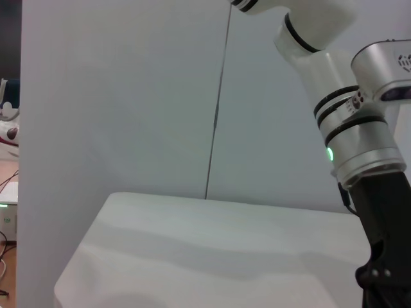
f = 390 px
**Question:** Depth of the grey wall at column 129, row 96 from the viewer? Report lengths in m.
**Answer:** 0.769 metres

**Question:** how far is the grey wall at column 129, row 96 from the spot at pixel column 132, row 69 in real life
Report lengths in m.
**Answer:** 0.053 metres

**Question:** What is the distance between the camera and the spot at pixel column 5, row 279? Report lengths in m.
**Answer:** 1.959 metres

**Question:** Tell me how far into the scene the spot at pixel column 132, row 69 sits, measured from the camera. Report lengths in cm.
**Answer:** 75.5 centimetres

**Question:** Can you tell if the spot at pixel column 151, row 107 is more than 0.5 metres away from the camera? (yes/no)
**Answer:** Yes

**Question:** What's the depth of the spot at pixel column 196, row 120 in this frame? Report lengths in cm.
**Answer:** 78.9 centimetres

